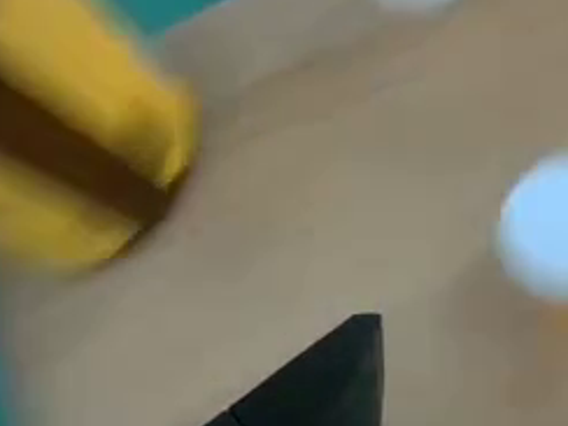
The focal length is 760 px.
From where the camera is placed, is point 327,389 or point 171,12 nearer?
point 327,389

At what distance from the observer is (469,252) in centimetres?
19.9

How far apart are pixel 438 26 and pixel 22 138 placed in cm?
11.8

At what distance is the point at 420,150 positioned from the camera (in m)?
0.213

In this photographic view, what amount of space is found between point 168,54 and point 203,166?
4.1cm

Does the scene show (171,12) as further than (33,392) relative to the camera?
Yes

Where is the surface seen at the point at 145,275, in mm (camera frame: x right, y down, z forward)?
(-37, 18, 229)

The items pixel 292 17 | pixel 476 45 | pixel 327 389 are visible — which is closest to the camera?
pixel 327 389

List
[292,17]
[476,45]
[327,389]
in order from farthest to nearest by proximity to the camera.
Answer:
1. [292,17]
2. [476,45]
3. [327,389]

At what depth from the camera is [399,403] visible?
0.193 metres

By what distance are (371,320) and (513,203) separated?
5.1 centimetres

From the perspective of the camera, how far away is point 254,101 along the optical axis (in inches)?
9.29

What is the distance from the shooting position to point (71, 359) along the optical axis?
0.749 ft

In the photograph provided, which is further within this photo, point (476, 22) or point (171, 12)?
point (171, 12)

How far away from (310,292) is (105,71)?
75 mm

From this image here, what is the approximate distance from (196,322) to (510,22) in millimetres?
125

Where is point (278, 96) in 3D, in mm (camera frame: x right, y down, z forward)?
(0, -35, 234)

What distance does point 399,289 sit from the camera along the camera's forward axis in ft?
0.663

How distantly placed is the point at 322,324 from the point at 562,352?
2.53 inches

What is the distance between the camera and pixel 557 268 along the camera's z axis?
132 millimetres

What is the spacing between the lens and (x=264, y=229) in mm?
222

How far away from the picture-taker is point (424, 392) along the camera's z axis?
191mm

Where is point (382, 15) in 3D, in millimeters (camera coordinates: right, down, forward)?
(31, -60, 231)
